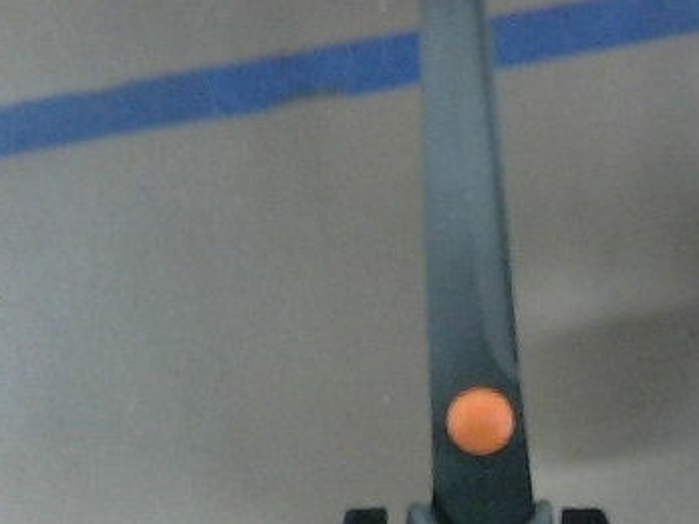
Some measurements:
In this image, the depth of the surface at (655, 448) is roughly 190 millimeters.
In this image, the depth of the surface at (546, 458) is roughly 193 millimeters.
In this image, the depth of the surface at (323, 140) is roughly 188 millimeters.
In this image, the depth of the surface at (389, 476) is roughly 199 millimeters.
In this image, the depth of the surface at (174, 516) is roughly 207 millimeters.
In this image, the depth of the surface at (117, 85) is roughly 191 millimeters.
